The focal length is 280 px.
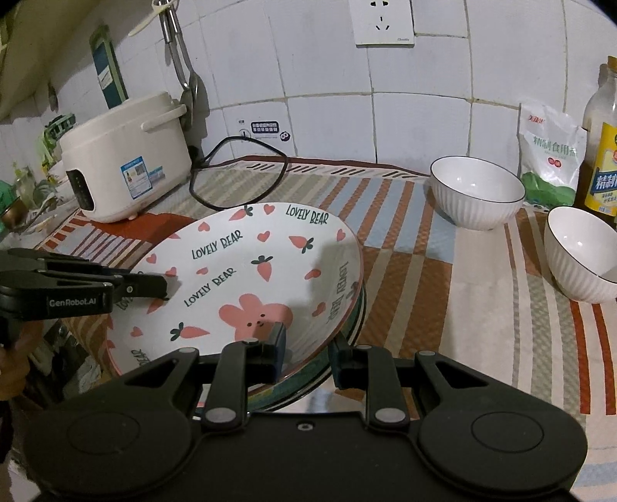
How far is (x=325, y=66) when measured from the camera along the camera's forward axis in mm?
369

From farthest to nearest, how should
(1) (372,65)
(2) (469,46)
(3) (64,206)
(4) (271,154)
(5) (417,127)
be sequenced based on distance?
(3) (64,206) > (4) (271,154) > (5) (417,127) > (1) (372,65) > (2) (469,46)

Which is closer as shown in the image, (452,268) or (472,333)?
(472,333)

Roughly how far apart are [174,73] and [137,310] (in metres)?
0.555

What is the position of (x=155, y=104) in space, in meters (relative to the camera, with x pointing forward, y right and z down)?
(0.416, -0.275, -0.302)

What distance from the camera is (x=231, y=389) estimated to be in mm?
68

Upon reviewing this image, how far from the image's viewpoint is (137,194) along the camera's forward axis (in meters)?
0.441

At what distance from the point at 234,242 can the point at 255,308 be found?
7.0cm

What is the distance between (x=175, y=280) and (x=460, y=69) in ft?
1.430

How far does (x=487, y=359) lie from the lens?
0.596 ft

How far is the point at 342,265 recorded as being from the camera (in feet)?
0.577

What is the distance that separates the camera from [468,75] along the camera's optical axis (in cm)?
28.2

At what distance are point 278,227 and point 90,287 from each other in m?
0.152

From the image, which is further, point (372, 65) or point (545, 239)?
point (372, 65)

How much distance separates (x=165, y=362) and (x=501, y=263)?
30.4 centimetres

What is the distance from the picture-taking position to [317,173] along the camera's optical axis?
46.0cm

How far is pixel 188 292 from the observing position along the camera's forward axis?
220 millimetres

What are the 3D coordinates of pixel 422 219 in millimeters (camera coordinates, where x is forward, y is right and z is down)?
(321, 143, -57)

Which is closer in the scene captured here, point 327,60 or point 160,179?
point 327,60

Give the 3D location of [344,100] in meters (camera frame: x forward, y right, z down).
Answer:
(0.399, 0.065, -0.265)

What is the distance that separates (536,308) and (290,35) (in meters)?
0.495

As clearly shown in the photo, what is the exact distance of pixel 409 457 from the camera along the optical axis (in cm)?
4.5

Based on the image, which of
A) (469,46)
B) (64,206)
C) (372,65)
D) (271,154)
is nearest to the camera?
(469,46)
